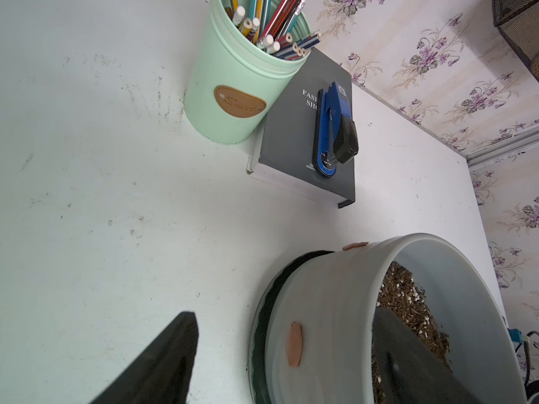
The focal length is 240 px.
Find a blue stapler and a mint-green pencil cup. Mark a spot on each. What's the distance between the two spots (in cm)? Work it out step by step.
Blue stapler: at (336, 144), depth ≈ 33.9 cm
Mint-green pencil cup: at (239, 77), depth ≈ 23.8 cm
Gap across the image ≈ 12.3 cm
Depth gap = 33.9 - 23.8 = 10.1 cm
Total distance = sqrt(gap across the image^2 + depth gap^2) = sqrt(12.3^2 + 10.1^2) = 15.9 cm
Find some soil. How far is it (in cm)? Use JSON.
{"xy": [401, 296], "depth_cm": 27.6}
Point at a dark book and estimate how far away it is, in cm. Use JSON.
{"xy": [280, 162], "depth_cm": 33.0}
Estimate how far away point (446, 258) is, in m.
0.246
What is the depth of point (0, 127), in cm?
22.5
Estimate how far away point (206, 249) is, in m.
0.284
